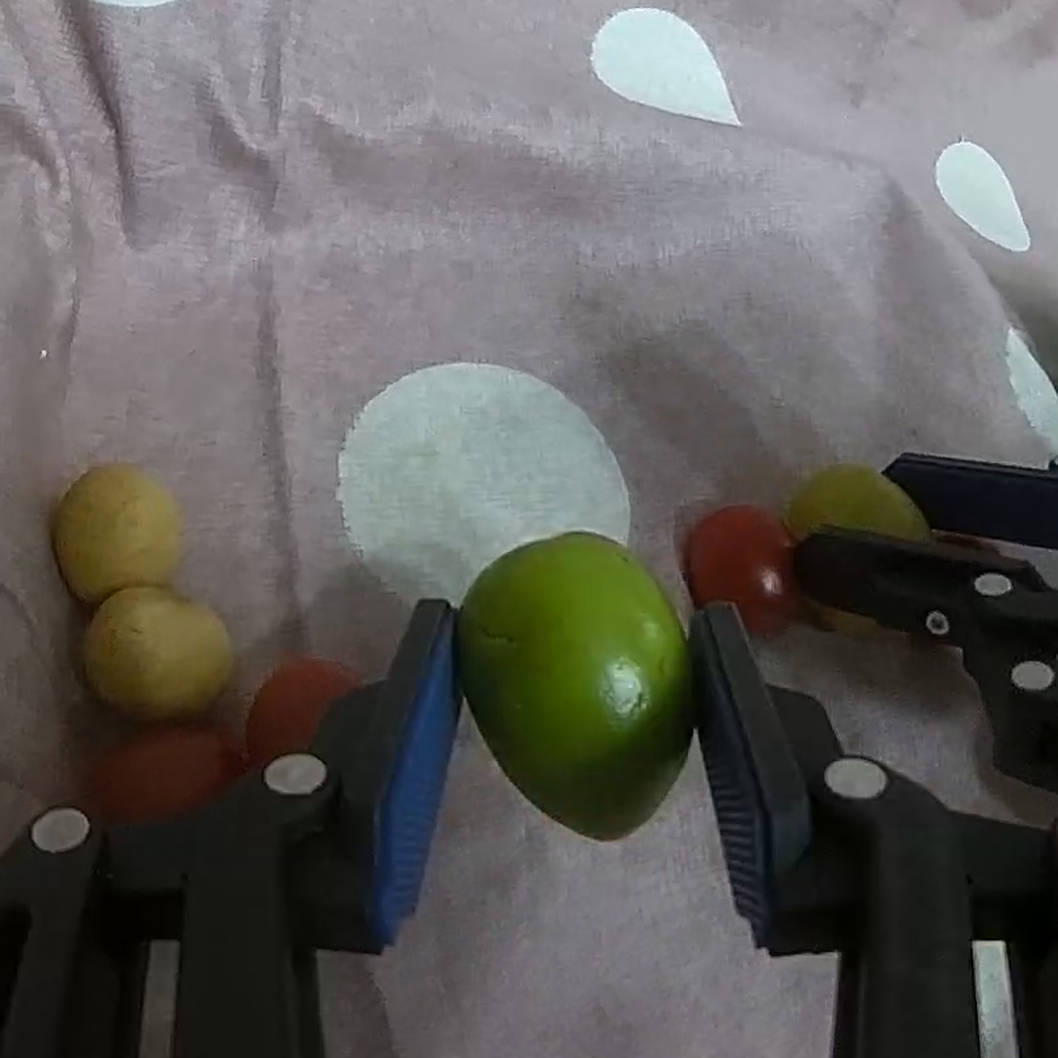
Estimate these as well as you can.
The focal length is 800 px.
Query: Tell me if the green fruit located at (x=578, y=701) would slide into a 5 cm opening without touching the sides. Write 1 for yes and 0 for no.
Result: 1
Query: What depth would a depth sensor at the camera report for the green fruit located at (x=578, y=701) (cm)?
Result: 9.9
